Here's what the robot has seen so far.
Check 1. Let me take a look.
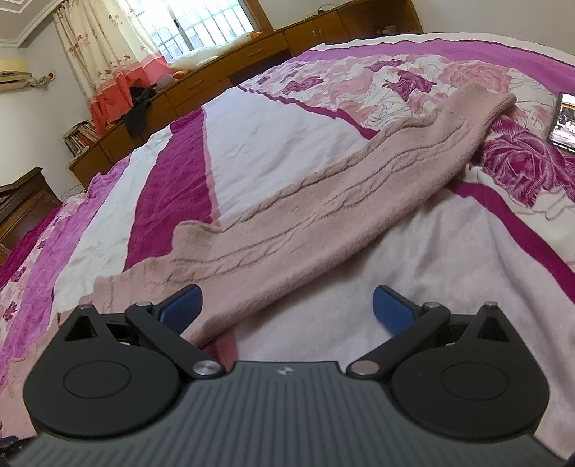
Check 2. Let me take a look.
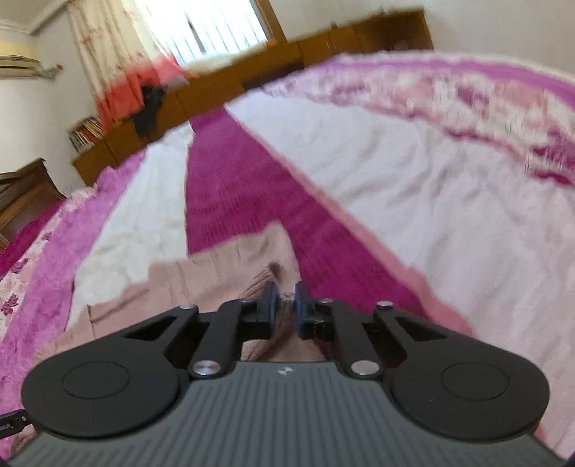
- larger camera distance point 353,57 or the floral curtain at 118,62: floral curtain at 118,62
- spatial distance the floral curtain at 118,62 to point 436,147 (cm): 261
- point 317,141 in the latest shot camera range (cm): 43
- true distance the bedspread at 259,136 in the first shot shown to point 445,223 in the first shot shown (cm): 35
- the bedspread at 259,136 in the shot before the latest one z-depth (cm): 43
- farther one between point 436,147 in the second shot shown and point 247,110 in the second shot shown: point 247,110 in the second shot shown
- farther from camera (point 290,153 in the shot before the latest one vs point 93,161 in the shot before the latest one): point 93,161 in the shot before the latest one
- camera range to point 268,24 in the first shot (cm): 214
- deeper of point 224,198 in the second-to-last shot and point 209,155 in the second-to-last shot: point 209,155 in the second-to-last shot
